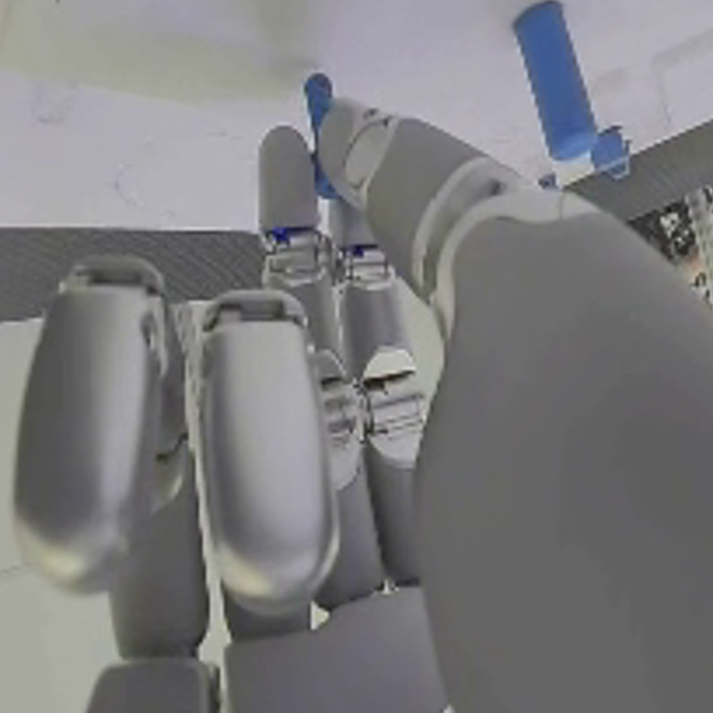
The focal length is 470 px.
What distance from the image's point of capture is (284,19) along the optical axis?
11.8cm

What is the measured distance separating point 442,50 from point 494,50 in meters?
0.021

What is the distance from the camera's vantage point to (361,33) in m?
0.130

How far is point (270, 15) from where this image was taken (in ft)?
0.377

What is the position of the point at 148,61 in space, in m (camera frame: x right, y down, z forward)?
(-0.062, -0.064, 0.119)

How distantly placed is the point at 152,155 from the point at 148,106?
3.3 centimetres

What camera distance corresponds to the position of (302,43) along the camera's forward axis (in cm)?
12.9

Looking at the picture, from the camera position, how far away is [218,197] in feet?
0.744

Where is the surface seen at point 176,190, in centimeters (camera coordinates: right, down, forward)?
(-8.4, -5.8, 20.6)

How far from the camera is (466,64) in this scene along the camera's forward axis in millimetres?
156

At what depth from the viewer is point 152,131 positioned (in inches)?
6.07

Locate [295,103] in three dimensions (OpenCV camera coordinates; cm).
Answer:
(-2.4, -7.2, 16.1)

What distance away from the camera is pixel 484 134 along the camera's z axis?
0.217 m

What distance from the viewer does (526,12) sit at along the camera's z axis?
0.415ft
